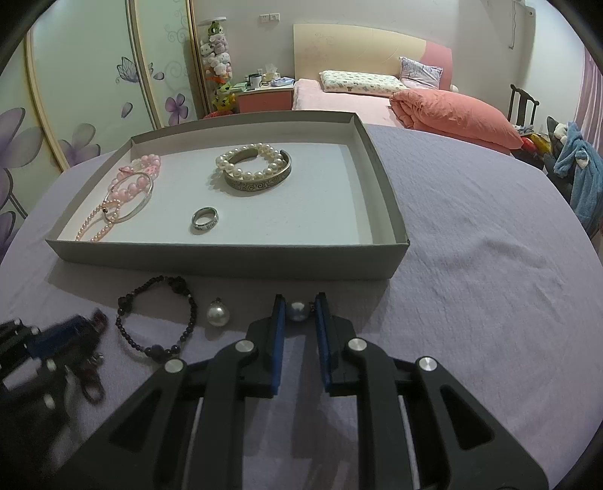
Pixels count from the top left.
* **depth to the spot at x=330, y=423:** 8.8 centimetres
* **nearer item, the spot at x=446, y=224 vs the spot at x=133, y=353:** The spot at x=133, y=353
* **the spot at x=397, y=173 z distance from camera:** 21.6 centimetres
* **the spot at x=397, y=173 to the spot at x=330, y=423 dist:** 22.3 centimetres
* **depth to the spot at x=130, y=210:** 19.2 centimetres
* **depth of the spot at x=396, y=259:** 11.9 centimetres
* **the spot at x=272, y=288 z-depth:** 13.7 centimetres
